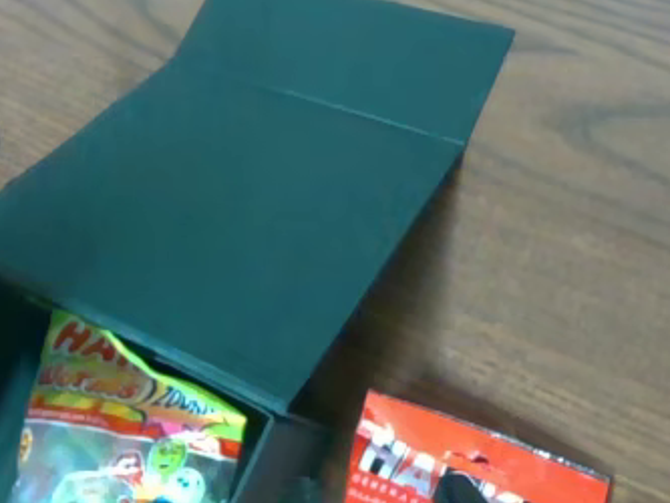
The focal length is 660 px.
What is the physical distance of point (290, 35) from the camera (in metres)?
0.414

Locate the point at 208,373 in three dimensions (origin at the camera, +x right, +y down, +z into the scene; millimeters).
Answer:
(-50, 49, 261)

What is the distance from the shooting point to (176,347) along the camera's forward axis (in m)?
0.267

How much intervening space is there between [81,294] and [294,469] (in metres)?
0.121

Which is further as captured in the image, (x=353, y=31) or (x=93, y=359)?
(x=353, y=31)

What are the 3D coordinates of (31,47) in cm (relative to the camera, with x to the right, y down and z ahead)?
(-21.1, -14.2, 47.2)

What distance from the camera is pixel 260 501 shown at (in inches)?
10.53

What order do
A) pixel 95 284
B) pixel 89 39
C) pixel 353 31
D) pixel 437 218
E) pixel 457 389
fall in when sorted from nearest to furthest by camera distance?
1. pixel 95 284
2. pixel 457 389
3. pixel 437 218
4. pixel 353 31
5. pixel 89 39

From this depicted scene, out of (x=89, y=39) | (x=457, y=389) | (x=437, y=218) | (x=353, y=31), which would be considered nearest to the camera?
(x=457, y=389)

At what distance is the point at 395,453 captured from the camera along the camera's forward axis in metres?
0.292

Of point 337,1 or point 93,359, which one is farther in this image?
point 337,1

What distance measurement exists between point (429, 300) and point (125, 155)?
0.573ft

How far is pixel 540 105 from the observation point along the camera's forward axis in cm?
35.4

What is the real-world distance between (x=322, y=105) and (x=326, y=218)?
9.4 cm

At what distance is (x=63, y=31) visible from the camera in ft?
1.538

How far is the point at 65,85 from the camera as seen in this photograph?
17.75 inches

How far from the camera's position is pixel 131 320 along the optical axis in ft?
0.905

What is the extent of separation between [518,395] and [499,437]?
3.0 centimetres

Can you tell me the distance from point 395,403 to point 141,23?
1.031 feet

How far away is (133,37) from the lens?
44.9 cm

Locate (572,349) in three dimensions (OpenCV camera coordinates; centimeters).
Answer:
(11.5, 4.7, 30.7)

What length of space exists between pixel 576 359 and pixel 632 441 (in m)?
0.045

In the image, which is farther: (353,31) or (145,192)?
(353,31)
